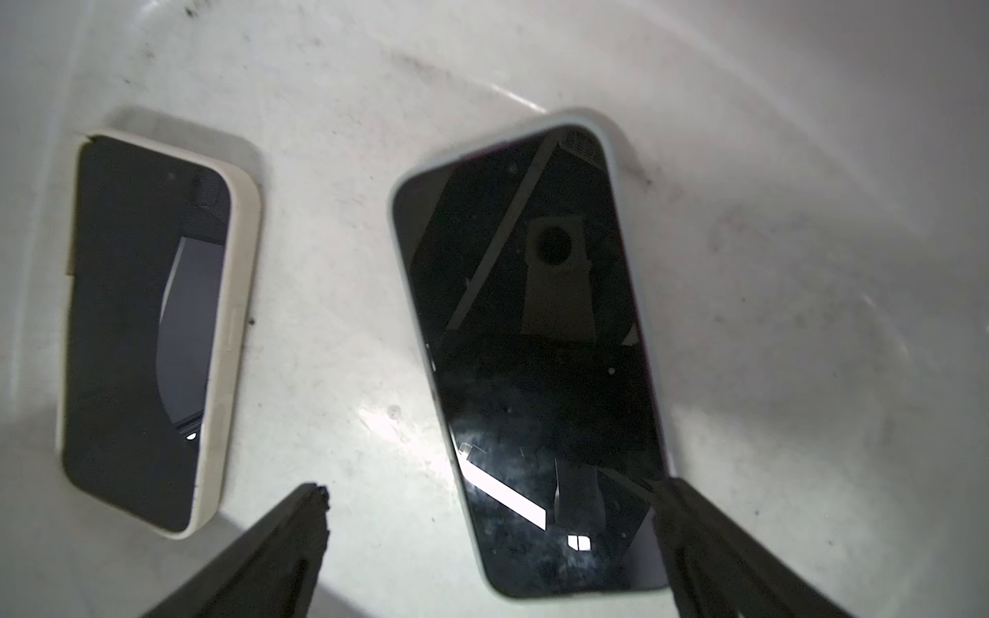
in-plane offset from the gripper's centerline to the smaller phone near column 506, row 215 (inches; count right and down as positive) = (0.2, -2.4)
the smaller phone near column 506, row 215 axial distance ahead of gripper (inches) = 2.0
